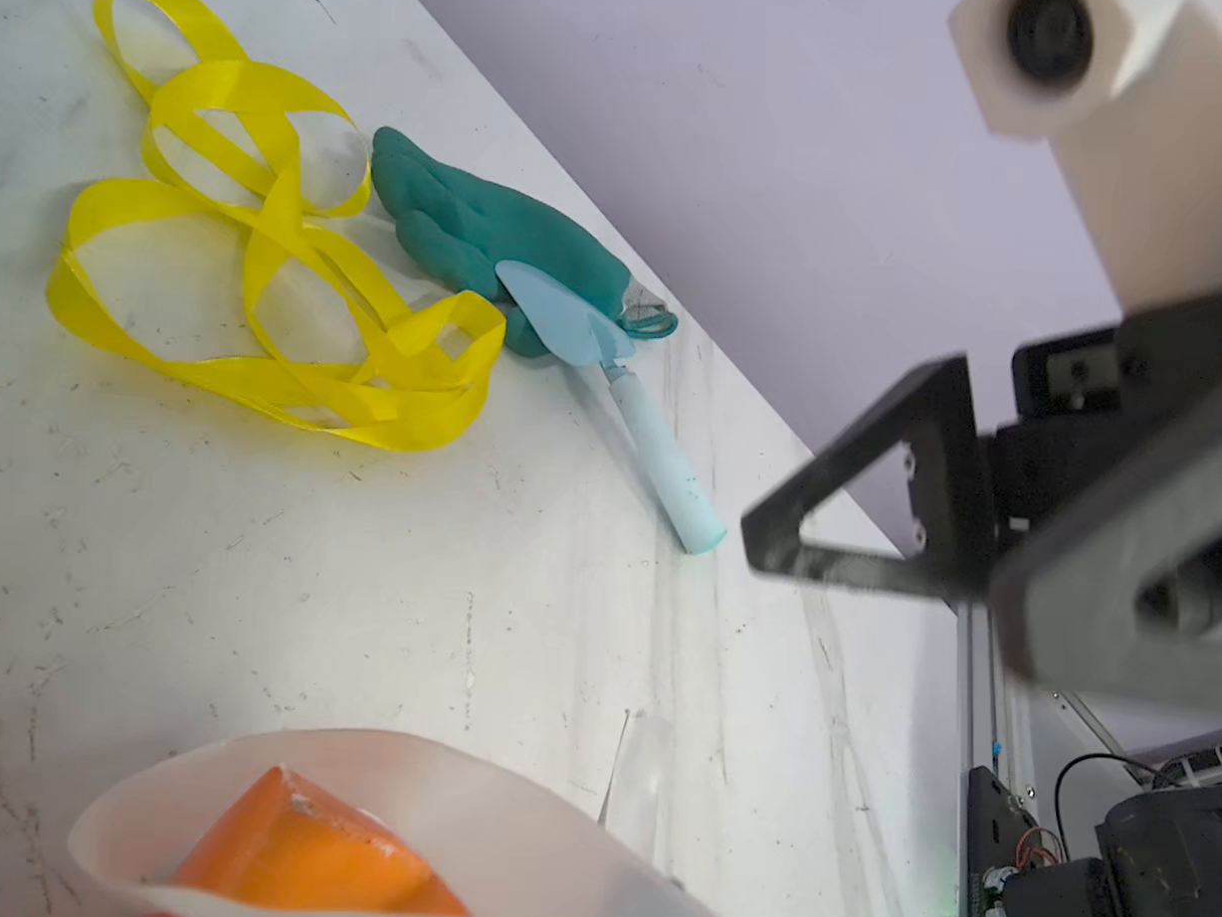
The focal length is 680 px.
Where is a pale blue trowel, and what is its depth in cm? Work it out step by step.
Location: (579, 333)
Edges: (536, 268), (722, 538)
Span in pixels = sqrt((722 - 536)^2 + (538 - 268)^2) = 328 px
Actual span: about 18.8 cm
Distance = focal length * actual span / span in pixels = 680 * 18.8 / 328 = 39.0 cm
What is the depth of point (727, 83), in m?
0.509
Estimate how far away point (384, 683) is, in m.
0.243
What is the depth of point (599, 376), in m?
0.416
